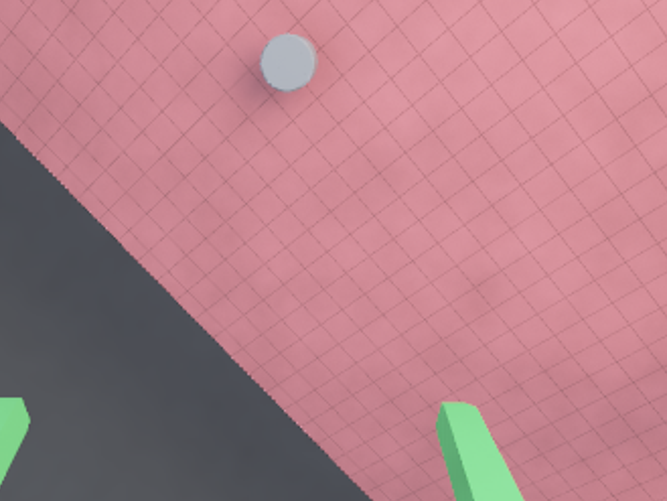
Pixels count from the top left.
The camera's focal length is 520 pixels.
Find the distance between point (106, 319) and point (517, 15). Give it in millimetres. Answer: 680 millimetres
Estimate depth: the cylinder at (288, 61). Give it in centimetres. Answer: 32.7 centimetres
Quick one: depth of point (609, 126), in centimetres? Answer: 35.5 centimetres
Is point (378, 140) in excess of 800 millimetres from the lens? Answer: No
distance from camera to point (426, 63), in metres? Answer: 0.347 metres
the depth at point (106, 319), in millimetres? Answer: 769 millimetres
